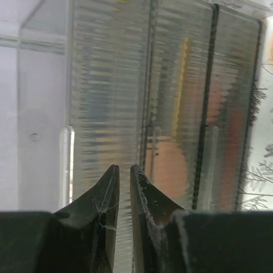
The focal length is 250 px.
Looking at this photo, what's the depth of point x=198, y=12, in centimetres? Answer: about 16.6 centimetres
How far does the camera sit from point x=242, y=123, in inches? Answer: about 8.0 inches
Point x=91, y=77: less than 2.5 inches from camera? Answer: no
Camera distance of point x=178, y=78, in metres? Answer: about 0.170 metres
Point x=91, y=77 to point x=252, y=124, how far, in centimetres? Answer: about 14.6 centimetres
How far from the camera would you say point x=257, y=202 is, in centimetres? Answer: about 21.1 centimetres
